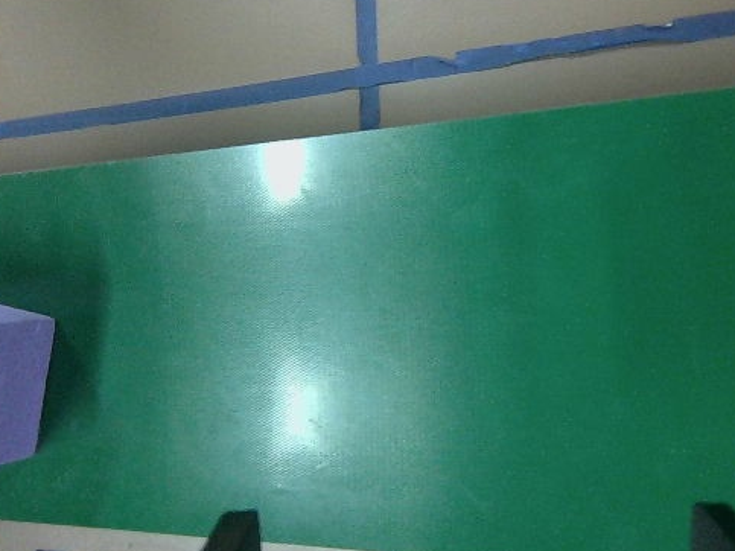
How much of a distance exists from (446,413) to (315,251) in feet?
0.247

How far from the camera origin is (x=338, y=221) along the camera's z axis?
0.844ft

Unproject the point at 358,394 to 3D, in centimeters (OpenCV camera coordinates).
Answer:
(-0.3, 4.3, 25.6)

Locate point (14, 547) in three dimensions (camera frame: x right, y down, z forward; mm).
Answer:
(-203, 157, 423)

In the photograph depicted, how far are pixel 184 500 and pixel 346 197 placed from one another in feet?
0.448

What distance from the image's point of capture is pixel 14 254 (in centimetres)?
31.7

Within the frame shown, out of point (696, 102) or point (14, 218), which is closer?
point (696, 102)

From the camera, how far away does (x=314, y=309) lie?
0.262m

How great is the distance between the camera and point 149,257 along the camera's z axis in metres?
0.290

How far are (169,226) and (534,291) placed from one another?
0.481 feet

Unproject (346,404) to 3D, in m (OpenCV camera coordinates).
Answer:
(-0.008, 0.047, 0.258)

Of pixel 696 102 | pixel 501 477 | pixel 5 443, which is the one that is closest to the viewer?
pixel 696 102

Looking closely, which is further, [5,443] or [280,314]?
[5,443]

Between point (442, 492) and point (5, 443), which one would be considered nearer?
point (442, 492)

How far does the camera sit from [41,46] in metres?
0.398

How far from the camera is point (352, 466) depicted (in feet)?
0.844

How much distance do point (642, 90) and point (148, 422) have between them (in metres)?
0.240

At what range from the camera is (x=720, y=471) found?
0.209 m

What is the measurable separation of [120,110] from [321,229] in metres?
0.178

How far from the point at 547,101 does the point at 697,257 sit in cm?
10.8

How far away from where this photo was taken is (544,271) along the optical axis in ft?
0.753

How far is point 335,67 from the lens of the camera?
329 millimetres

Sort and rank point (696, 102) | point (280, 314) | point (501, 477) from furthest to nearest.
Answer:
point (280, 314) → point (501, 477) → point (696, 102)
